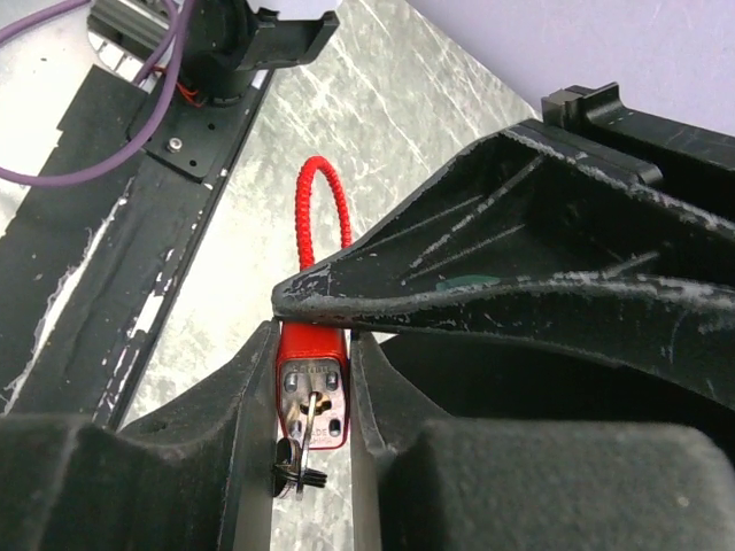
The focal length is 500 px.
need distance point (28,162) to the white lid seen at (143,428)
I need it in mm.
No white lid in this image.
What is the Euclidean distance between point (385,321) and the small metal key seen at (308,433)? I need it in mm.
37
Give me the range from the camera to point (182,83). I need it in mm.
410
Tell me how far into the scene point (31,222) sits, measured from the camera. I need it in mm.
339
